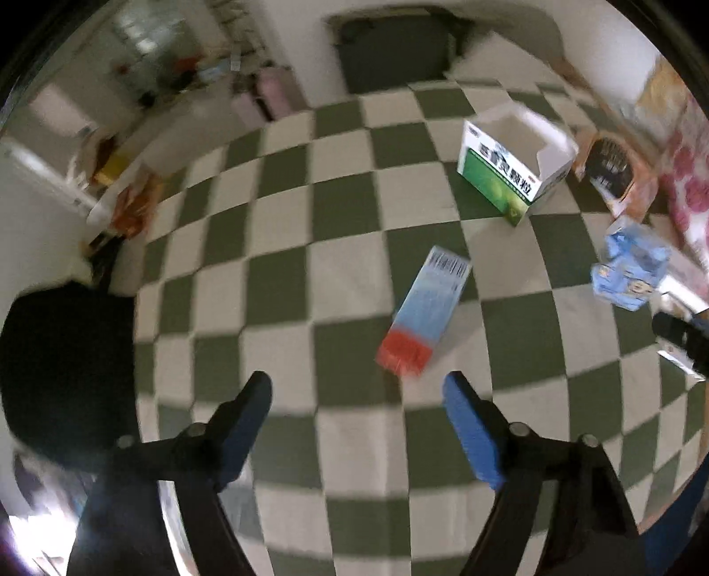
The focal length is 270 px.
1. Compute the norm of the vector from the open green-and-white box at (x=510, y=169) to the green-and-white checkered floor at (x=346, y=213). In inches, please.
6.4
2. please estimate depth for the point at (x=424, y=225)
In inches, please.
9.4
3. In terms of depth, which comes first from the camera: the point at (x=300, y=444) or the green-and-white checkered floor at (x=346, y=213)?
point at (x=300, y=444)
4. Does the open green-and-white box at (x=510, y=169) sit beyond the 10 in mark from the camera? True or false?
False
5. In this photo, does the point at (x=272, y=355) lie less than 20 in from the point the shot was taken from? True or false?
True
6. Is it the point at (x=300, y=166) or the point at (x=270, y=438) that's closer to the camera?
point at (x=270, y=438)
